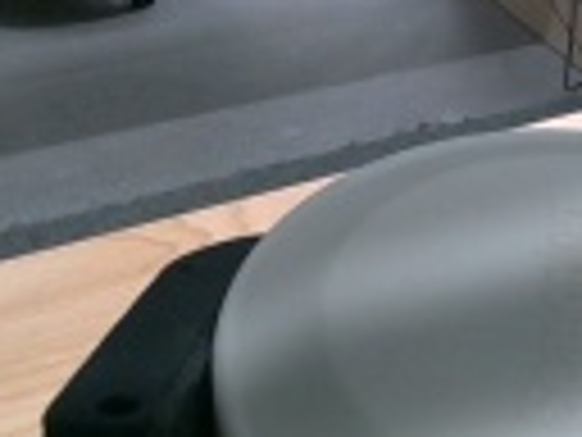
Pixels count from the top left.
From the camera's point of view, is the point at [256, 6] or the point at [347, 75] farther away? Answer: point at [256, 6]
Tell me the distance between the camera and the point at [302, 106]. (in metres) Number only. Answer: 1.87
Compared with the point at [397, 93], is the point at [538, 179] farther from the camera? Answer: no
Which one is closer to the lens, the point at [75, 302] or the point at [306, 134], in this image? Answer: point at [75, 302]
